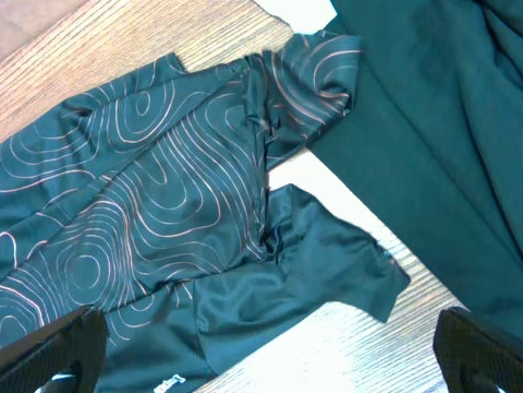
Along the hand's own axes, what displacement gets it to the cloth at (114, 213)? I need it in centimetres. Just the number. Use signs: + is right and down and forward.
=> [-16.7, 10.2, 26.0]
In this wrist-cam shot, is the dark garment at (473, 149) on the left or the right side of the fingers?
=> right
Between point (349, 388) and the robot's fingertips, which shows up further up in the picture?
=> the robot's fingertips
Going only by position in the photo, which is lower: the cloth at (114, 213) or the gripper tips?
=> the gripper tips
